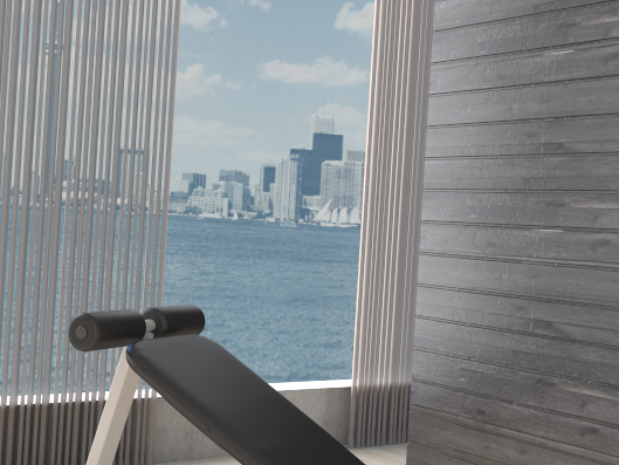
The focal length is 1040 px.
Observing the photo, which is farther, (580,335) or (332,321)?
(332,321)

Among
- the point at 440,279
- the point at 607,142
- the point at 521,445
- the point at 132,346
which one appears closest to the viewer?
the point at 132,346

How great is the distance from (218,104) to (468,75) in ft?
97.2

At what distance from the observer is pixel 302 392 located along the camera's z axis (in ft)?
14.8

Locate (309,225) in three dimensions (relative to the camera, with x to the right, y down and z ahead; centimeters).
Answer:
(2, -22, 3337)

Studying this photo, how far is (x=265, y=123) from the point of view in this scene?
1309 inches

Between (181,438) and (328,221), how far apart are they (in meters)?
29.3

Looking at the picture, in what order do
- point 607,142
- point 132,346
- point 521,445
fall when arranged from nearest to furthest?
1. point 132,346
2. point 607,142
3. point 521,445

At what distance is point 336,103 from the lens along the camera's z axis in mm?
33390

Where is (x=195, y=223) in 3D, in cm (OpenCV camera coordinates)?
(-354, -29, 3315)

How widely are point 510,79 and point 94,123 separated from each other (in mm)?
1524

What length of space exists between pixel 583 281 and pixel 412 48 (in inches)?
65.8

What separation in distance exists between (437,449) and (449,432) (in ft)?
0.34

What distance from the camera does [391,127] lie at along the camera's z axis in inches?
181

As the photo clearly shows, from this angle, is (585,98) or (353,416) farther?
(353,416)

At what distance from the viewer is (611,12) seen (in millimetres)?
3360

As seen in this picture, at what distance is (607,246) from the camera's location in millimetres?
3325

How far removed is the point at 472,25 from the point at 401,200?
1014 millimetres

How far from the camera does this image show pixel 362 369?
15.0 ft

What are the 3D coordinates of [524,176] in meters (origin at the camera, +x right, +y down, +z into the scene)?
(0.77, -0.20, 3.66)

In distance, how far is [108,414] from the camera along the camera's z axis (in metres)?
2.45

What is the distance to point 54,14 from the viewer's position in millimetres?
3763

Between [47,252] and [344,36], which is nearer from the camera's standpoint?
[47,252]
